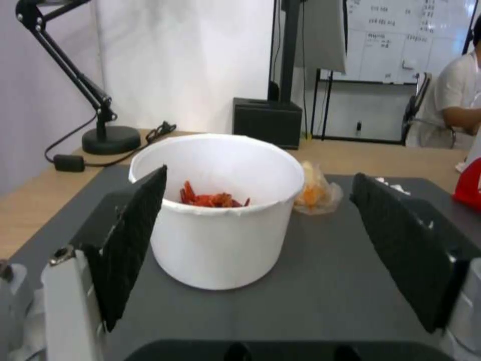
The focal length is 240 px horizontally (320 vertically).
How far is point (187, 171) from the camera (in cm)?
41.5
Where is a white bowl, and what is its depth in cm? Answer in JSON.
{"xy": [213, 248], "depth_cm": 25.6}
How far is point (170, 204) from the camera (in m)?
0.24
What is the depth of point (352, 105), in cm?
294.1
